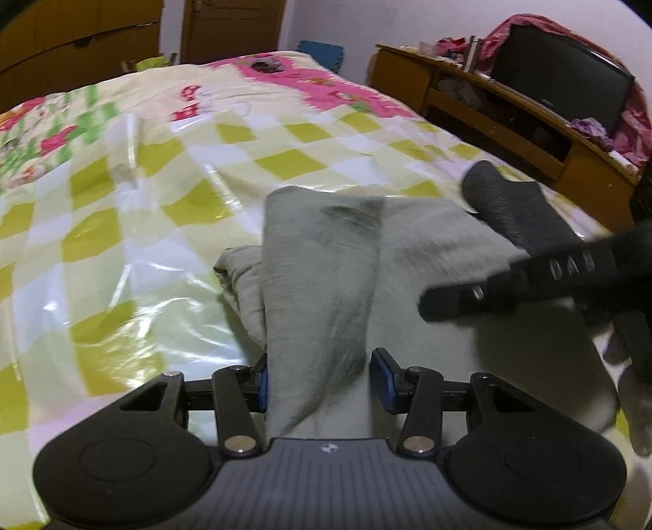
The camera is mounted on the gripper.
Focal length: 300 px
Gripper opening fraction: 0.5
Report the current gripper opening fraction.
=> The gripper opening fraction is 0.5.
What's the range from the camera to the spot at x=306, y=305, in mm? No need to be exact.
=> Close to 121 mm.
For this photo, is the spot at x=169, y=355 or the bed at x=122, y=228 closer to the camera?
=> The nearer one is the spot at x=169, y=355.
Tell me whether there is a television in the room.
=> Yes, a television with a dark screen is in the room.
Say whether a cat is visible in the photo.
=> No, there is no cat visible.
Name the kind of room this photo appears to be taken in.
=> A bedroom
